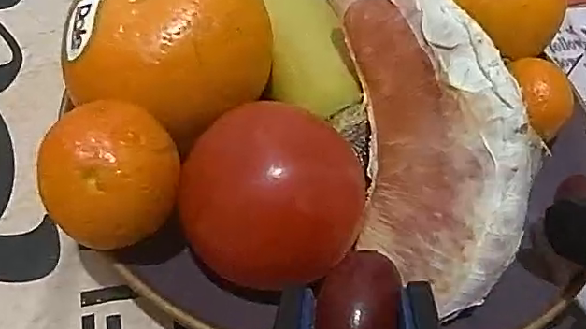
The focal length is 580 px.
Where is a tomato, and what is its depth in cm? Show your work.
Position in the image: (274, 182)
Edge pixels: (248, 287), (293, 107)
Span in the image = sqrt((293 - 248)^2 + (287 - 107)^2) = 186 px
Real span: about 4.6 cm
Depth = focal length * real span / span in the image = 580 * 4.6 / 186 = 14.3 cm
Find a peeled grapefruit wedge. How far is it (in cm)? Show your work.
Position in the image: (455, 149)
Edge pixels: (371, 146), (533, 131)
Span in the image = sqrt((533 - 371)^2 + (146 - 131)^2) = 163 px
Real span: about 4.6 cm
Depth = focal length * real span / span in the image = 580 * 4.6 / 163 = 16.4 cm
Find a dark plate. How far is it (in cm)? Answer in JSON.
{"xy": [160, 267], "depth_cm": 14.3}
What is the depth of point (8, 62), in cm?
20.1
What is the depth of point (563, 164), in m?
0.206
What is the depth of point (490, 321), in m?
0.152
